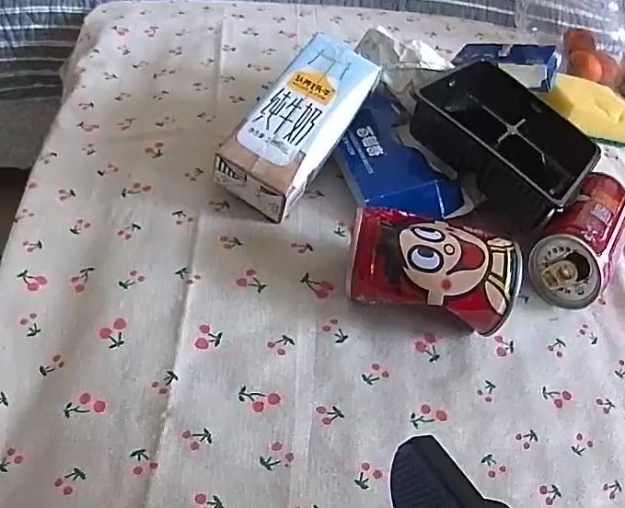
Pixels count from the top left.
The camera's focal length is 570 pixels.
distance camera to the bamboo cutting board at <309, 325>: not in this picture
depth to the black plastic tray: 36 centimetres
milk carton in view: yes
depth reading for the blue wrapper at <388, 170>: 34 centimetres
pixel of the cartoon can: <434, 267>
